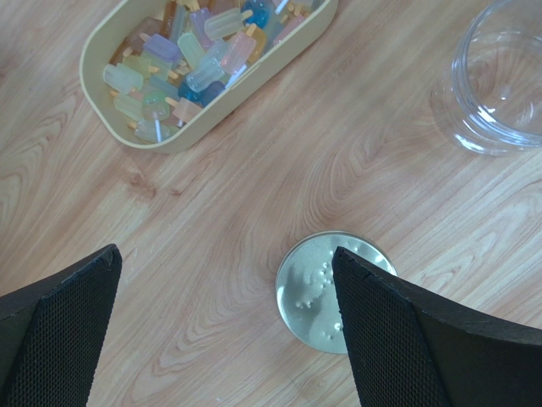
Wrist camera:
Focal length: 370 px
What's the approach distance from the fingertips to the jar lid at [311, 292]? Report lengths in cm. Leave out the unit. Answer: 3.7
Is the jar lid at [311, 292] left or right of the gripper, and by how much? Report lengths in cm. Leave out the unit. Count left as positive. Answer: -5.9
